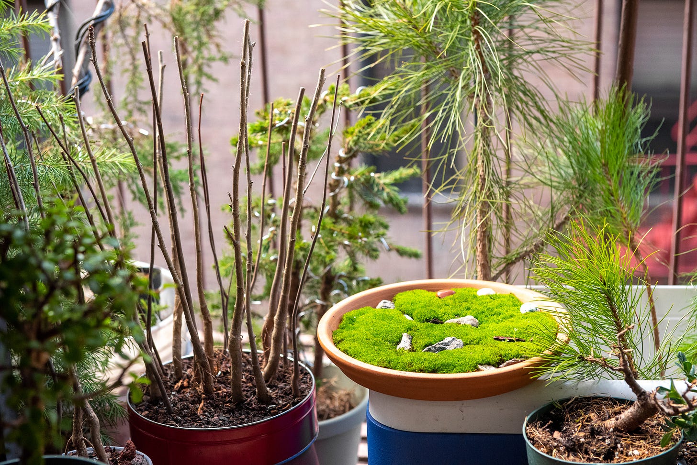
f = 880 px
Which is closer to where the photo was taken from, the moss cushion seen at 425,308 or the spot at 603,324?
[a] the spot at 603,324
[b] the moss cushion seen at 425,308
[a]
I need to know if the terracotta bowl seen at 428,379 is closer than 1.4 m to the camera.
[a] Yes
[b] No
[a]
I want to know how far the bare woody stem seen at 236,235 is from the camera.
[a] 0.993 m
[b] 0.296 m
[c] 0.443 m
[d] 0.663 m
[a]
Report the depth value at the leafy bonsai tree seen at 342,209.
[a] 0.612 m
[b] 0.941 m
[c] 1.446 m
[c]
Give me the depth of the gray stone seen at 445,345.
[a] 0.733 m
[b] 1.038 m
[b]
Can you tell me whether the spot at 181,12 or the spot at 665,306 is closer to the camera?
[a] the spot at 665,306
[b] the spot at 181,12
[a]
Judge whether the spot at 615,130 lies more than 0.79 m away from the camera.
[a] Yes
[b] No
[a]
